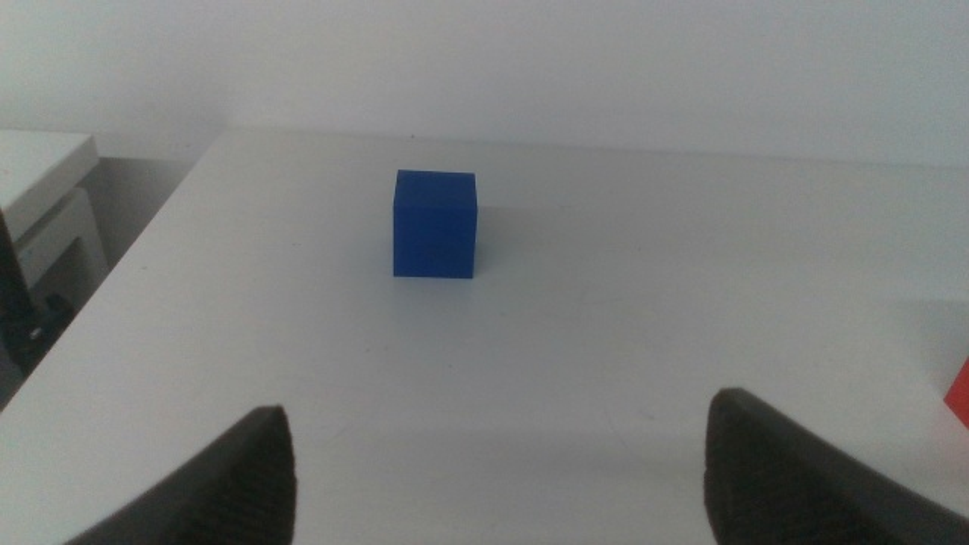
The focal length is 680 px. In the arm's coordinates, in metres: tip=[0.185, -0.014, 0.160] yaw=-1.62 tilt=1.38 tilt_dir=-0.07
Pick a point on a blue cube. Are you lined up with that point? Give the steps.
Blue cube: at (436, 224)
Where the gripper would land if it went straight down: below the image
Gap right in the image ≈ -0.022 m
Gap up in the image ≈ 0.281 m
Image right, in the arm's axes = (cos(yaw), sin(yaw)) = (cos(-1.62), sin(-1.62)) = (-0.049, -0.999)
Image up, in the arm's axes = (-sin(yaw), cos(yaw)) = (0.999, -0.049)
Move = gap right * image right + gap up * image up = -0.022 * (-0.049, -0.999) + 0.281 * (0.999, -0.049) = (0.282, 0.008) m
New position = tip + move = (0.185, -0.014) + (0.282, 0.008) = (0.467, -0.006) m
Length of the move = sqrt(0.282^2 + 0.008^2) = 0.282 m
Lined up (within 0.02 m)? 0.282 >= 0.02, so no
